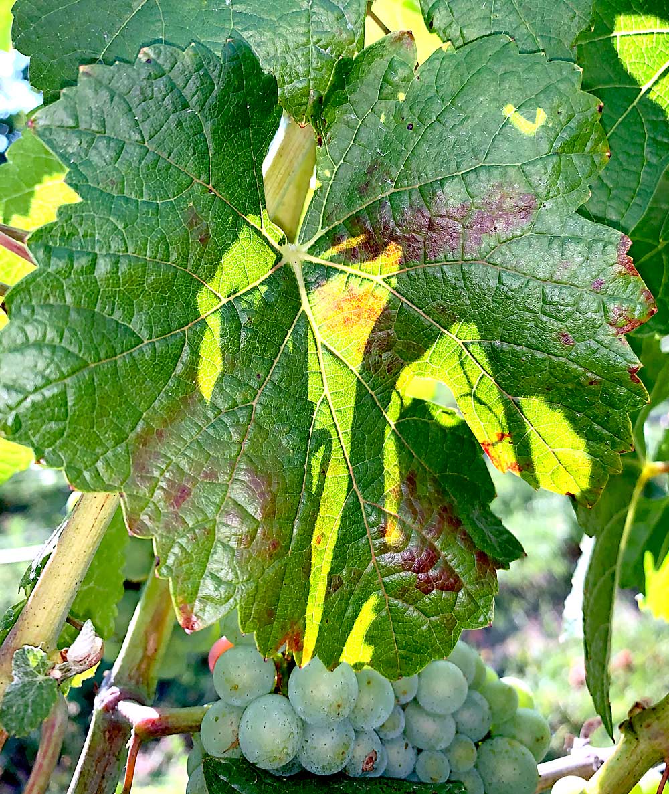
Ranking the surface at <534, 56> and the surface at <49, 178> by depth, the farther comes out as the surface at <49, 178>.
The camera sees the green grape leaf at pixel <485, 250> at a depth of 244 mm.
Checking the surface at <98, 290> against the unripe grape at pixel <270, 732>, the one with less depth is the surface at <98, 290>.
